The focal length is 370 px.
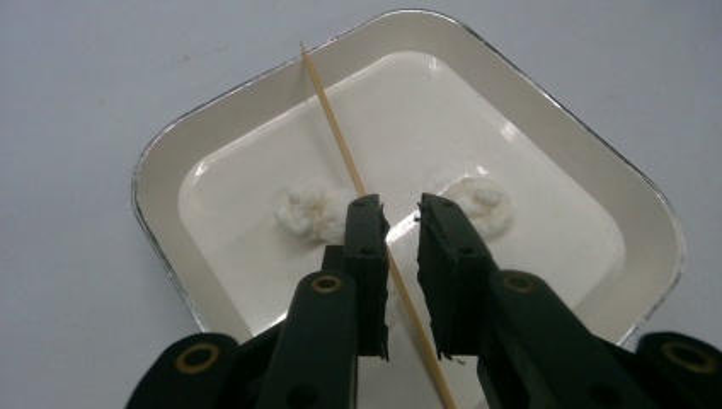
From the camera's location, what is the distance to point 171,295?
12.7cm

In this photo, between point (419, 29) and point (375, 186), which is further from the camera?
point (419, 29)

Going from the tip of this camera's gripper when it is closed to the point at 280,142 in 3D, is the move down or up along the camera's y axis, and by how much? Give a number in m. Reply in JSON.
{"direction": "up", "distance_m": 0.033}

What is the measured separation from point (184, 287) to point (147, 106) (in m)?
0.092

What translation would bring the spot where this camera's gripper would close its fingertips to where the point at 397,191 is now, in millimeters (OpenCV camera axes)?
(5, -13, 32)

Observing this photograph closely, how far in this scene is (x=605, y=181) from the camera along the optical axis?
14.3 cm

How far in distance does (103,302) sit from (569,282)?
16.4cm

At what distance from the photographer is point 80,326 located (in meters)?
0.121

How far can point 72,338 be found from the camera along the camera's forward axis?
0.120 meters

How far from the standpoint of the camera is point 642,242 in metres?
0.135

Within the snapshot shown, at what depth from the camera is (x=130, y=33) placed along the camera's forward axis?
175mm

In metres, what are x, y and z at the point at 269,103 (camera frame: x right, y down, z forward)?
(-0.037, -0.042, 0.151)

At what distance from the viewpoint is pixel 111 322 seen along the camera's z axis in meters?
0.122

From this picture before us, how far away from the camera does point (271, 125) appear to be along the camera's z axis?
6.09 inches

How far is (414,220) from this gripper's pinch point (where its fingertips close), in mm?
29

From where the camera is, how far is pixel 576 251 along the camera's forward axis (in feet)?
0.456

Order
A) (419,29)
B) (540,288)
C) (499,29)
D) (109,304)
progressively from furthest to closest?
(499,29) → (419,29) → (109,304) → (540,288)

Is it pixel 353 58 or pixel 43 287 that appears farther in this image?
pixel 353 58

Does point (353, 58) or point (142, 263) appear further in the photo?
point (353, 58)

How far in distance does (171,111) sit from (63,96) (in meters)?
0.047

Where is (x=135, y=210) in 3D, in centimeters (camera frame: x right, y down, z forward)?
(-7.2, 0.2, 11.8)

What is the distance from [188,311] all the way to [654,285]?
15.7 centimetres

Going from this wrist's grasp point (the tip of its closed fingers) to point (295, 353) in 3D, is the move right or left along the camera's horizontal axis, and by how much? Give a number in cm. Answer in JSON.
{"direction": "left", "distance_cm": 1.9}

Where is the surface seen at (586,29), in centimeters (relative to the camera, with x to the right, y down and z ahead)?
(11.9, -9.3, 19.4)

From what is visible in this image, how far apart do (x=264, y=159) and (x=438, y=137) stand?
0.073 m

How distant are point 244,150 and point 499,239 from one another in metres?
0.106

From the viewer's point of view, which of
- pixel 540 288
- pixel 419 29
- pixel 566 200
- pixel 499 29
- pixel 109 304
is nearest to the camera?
pixel 540 288
